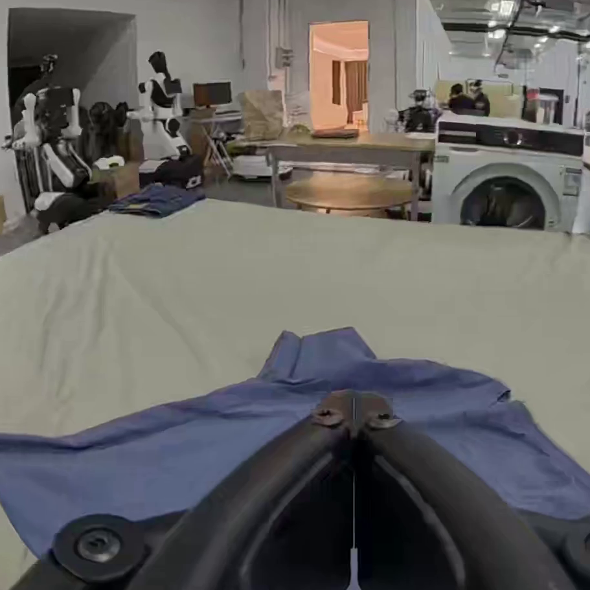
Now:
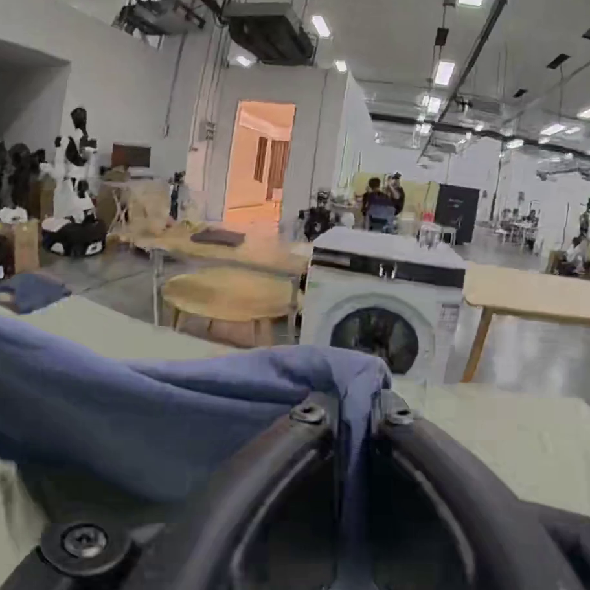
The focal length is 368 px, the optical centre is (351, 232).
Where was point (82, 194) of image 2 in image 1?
[174, 133]
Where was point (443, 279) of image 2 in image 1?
[565, 146]
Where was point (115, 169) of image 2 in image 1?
[199, 108]
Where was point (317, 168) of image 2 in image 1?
[399, 79]
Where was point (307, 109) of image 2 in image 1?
[380, 23]
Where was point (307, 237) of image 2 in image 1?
[415, 131]
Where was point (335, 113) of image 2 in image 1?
[409, 22]
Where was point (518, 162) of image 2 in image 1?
out of view
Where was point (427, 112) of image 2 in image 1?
[499, 16]
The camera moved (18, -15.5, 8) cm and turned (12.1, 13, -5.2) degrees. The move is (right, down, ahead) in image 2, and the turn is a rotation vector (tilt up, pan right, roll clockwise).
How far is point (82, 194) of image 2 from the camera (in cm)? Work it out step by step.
Match in image 1: (174, 133)
Lens distortion: too large to triangulate
Estimated depth ≈ 320.6 cm
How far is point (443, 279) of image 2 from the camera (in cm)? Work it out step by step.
Match in image 1: (565, 146)
Lens distortion: too large to triangulate
Estimated depth ≈ 129.9 cm
